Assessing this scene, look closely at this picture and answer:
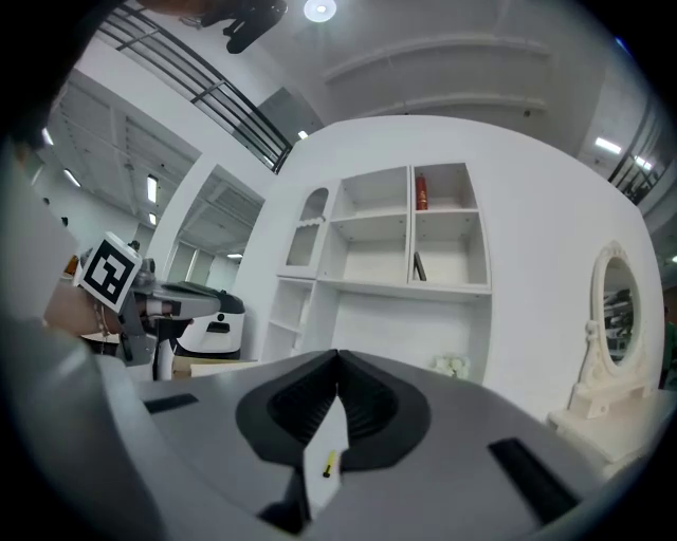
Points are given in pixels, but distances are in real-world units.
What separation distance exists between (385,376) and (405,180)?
3.177 feet

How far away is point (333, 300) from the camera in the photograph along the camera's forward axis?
0.869 m

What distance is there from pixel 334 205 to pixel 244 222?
9.724 ft

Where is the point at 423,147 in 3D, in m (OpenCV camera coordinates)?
(0.635, -0.964, 0.958)

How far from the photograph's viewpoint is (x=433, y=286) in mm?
489

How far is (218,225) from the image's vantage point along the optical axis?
3225 millimetres

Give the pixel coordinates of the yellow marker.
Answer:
[329,464]

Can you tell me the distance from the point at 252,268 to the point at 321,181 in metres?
1.111

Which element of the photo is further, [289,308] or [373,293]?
[289,308]

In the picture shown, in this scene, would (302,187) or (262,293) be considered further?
(302,187)

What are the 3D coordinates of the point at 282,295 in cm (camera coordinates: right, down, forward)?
(-33.7, 13.5, 88.2)

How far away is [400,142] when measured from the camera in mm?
1090

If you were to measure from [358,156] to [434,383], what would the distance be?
1.647 meters

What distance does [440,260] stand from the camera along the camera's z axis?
71.9 cm

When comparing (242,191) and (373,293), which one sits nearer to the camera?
(373,293)

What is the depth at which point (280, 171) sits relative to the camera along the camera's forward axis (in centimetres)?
205.7

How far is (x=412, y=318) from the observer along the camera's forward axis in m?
0.711

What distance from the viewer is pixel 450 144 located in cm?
85.5
